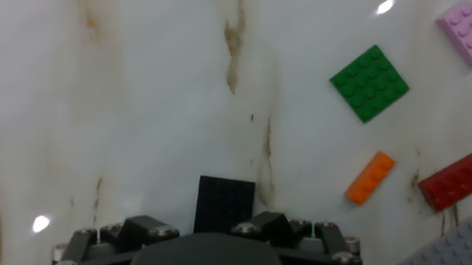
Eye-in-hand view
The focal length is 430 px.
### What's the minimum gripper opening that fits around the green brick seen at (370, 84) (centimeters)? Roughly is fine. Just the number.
3

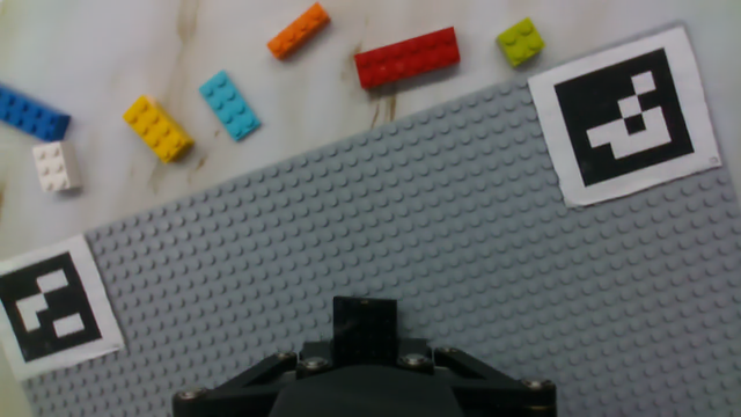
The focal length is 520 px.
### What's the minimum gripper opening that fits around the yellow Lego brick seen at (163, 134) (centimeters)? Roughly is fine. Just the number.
2

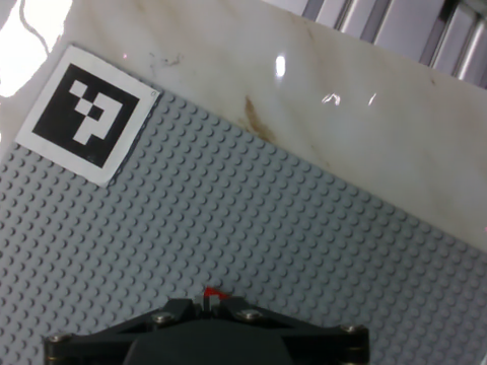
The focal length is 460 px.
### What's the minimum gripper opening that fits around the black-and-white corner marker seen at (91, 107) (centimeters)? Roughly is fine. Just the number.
7

